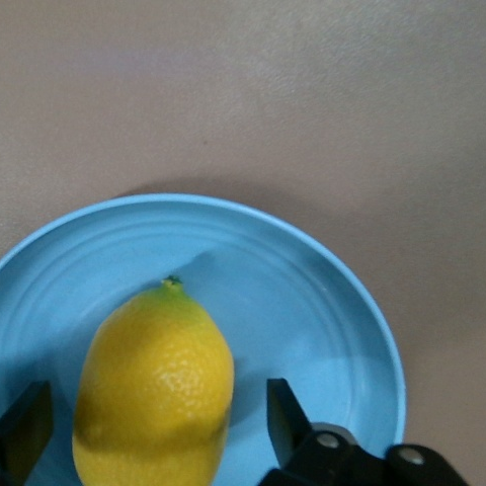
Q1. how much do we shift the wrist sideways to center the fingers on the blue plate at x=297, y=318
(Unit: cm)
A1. right: 5.8 cm

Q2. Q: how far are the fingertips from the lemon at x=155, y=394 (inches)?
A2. approx. 1.6 in

